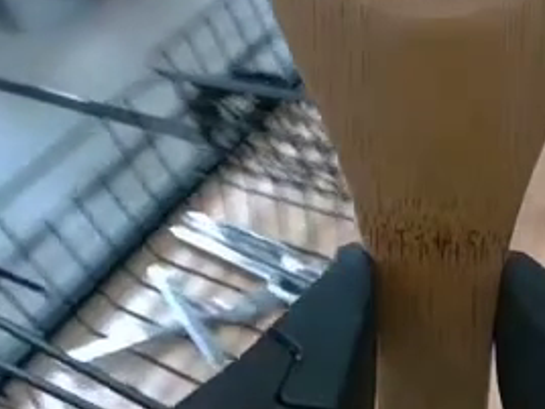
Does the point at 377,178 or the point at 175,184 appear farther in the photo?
the point at 175,184

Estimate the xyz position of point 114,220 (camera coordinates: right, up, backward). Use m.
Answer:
(-0.131, -0.013, -0.591)

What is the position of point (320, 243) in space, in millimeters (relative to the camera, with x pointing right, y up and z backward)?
(40, -30, -530)

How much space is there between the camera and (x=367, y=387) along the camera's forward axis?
3.37 inches

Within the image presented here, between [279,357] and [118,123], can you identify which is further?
[118,123]

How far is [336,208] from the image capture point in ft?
1.808

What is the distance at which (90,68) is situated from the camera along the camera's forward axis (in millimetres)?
2749

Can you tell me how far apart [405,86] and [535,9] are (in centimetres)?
1.9

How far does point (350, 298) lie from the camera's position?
0.086 metres

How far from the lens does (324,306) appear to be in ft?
0.277

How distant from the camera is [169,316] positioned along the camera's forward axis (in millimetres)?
513

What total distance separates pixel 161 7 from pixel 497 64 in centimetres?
311.6

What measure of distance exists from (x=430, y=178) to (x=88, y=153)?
7.120ft

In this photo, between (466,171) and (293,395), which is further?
(466,171)

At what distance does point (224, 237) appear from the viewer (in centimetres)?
55.8

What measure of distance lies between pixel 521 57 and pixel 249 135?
1.862ft

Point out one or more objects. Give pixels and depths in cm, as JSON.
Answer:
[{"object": "spoon", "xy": [436, 112], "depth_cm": 8.5}]

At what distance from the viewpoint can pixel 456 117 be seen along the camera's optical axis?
8.5 centimetres
